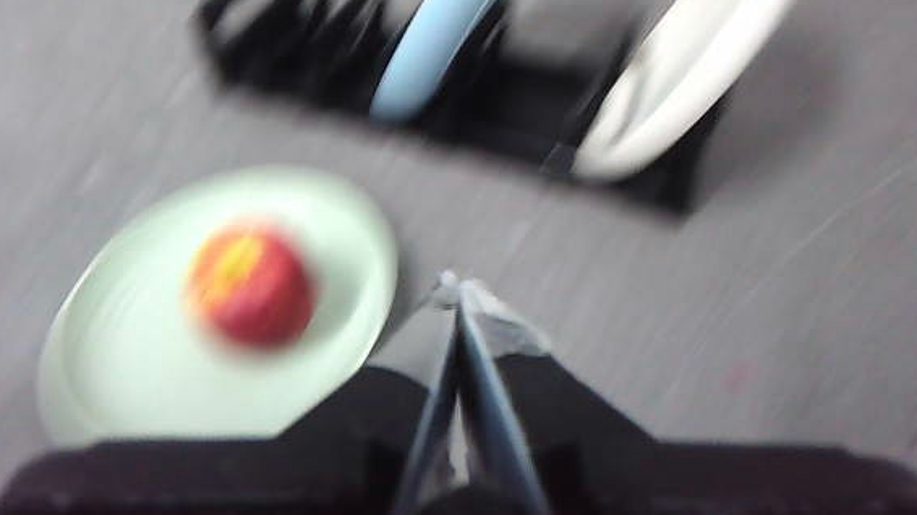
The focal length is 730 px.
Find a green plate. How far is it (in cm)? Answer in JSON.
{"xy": [132, 370], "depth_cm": 43.3}
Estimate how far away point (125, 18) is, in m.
0.72
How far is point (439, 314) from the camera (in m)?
0.11
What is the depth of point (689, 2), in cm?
53.7
